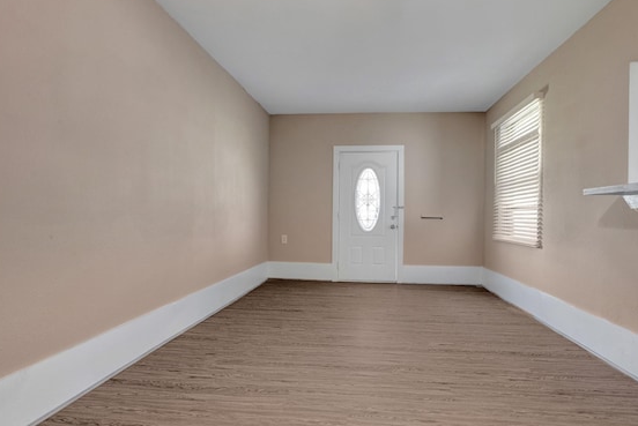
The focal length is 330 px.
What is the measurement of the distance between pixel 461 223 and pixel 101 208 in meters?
4.42

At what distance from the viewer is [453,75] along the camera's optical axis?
3475 millimetres

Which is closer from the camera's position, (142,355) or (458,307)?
(142,355)

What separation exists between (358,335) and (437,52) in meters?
2.64

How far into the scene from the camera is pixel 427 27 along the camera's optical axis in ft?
8.42

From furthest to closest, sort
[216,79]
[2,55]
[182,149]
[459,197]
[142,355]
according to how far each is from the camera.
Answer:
[459,197], [216,79], [182,149], [142,355], [2,55]

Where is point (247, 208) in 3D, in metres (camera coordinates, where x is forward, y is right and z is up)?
(4.40, -0.93, 0.06)

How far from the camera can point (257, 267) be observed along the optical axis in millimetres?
4732

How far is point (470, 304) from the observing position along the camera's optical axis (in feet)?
12.2

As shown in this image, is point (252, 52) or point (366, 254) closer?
point (252, 52)

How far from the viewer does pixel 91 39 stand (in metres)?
1.91

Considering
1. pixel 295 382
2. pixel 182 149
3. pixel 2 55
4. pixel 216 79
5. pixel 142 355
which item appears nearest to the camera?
pixel 2 55

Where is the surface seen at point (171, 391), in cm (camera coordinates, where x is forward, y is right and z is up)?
(188, -82, -100)

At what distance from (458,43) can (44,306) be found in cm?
340

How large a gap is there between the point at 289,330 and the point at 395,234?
2.64 m

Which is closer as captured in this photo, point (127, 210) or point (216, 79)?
point (127, 210)

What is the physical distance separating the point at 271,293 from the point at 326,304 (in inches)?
33.2

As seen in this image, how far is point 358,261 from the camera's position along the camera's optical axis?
199 inches

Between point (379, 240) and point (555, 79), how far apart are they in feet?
9.67

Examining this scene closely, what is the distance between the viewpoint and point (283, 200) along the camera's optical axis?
5.19 m

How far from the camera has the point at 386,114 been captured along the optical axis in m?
4.92

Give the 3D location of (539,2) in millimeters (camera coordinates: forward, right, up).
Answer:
(2236, 1562, 1488)

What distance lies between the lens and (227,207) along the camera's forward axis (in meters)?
3.72
